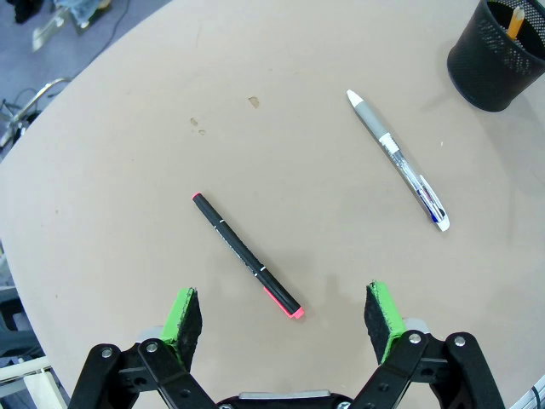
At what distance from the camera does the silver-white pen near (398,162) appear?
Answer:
Roughly 23.4 cm.
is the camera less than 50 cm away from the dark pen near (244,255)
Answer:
Yes.
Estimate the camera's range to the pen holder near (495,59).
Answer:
Roughly 17.0 cm.
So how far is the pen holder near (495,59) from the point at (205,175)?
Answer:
Roughly 26.0 cm.
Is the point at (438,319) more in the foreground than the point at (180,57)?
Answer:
Yes.
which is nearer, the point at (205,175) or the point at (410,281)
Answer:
The point at (410,281).
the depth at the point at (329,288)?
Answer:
Roughly 23.8 cm.
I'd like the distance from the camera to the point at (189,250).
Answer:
Roughly 25.9 cm.
